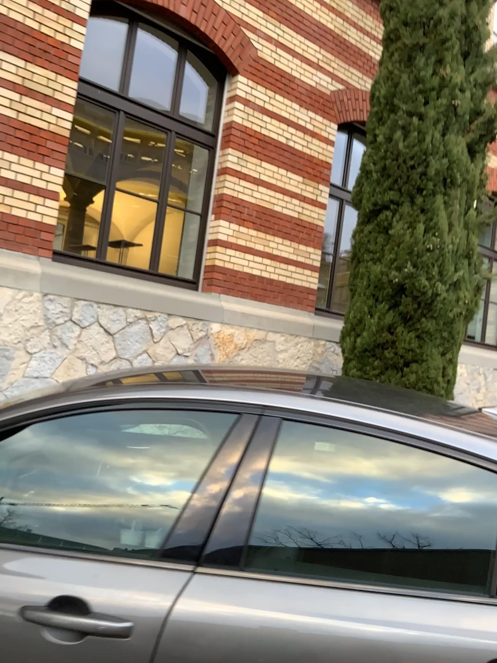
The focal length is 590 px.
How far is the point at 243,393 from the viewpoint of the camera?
157 centimetres

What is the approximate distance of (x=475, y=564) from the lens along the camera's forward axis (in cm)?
140

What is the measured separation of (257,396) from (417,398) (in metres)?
0.47

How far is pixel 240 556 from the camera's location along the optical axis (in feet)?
4.49

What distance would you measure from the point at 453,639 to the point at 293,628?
0.33 m

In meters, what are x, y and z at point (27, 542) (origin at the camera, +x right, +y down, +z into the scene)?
(-0.53, 0.50, 1.43)

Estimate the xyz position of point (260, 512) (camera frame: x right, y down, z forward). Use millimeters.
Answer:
(28, 429, 1420)

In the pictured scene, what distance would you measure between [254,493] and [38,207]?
415 centimetres

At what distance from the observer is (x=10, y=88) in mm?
4742

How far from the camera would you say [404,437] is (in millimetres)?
1477

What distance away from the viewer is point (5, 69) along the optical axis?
185 inches

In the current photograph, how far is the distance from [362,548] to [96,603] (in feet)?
1.98

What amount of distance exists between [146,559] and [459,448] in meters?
0.80

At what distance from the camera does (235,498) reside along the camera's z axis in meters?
1.44

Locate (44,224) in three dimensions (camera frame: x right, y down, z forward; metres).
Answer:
(-1.72, -0.90, 4.97)

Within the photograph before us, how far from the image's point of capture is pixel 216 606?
129 cm

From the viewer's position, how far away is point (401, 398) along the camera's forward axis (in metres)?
1.66

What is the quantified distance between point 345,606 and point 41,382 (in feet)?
13.3
